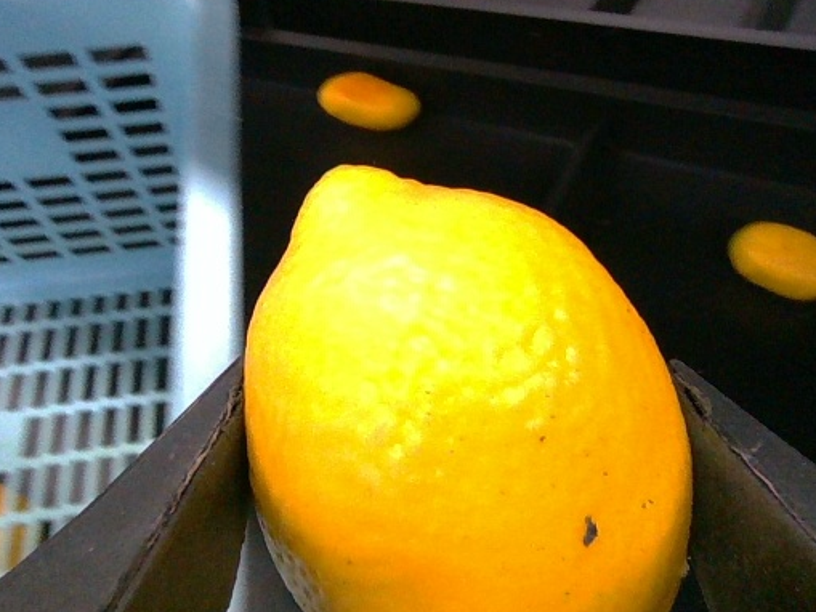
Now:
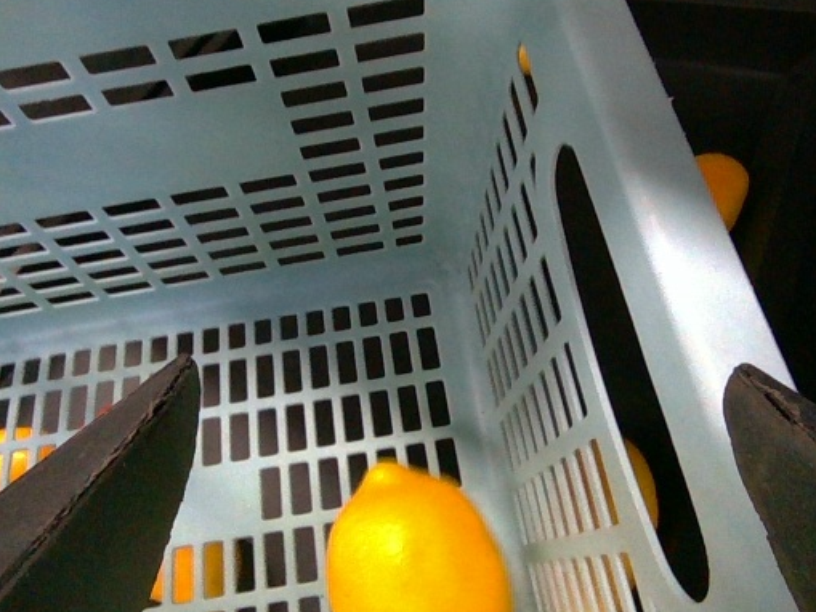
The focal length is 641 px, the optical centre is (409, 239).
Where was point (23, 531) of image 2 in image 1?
on the gripper
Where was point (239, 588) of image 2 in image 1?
out of view
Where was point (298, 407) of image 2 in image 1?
[70, 370]
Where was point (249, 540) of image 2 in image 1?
[5, 474]
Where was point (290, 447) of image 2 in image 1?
[58, 402]
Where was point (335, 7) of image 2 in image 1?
[77, 48]
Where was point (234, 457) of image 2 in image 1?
[10, 408]
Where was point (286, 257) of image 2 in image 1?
[77, 247]
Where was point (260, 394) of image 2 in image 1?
[43, 359]
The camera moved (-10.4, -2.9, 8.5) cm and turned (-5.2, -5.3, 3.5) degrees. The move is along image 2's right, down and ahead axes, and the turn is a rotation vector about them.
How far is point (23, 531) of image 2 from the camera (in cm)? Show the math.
In image 1: it moves with the camera, so can't triangulate
Estimated depth ≈ 6.4 cm
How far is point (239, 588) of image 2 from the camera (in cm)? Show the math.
In image 1: out of view, so can't triangulate
Estimated depth ≈ 28.1 cm
